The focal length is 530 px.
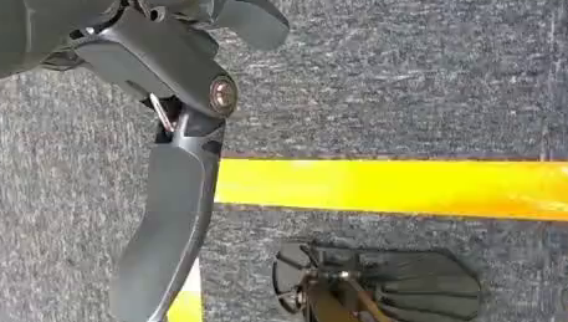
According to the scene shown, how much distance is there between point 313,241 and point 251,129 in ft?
0.529

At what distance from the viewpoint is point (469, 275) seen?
24.24 inches

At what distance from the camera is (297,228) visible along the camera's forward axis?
2.240 ft

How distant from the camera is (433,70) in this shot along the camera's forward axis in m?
0.608

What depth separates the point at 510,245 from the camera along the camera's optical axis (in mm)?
604

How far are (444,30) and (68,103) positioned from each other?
0.544 metres

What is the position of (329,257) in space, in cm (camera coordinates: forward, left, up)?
(66.5, -5.3, -11.9)

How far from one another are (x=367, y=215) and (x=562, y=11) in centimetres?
28.3

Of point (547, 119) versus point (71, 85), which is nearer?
point (547, 119)

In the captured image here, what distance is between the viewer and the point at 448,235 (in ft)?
2.046

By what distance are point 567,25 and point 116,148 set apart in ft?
1.893

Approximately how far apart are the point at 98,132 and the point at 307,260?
0.372 metres

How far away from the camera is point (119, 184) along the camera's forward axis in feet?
2.579

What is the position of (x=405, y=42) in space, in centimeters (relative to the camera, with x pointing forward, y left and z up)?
(61.4, -12.9, 12.9)

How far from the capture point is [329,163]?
65.8 cm

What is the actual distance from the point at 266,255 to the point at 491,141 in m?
0.299

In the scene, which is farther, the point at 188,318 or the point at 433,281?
the point at 188,318

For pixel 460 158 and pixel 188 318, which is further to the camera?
pixel 188 318

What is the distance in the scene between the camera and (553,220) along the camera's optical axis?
0.588m

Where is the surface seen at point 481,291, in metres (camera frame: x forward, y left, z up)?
(0.617, -0.211, -0.143)

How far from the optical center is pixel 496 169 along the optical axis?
0.599 m
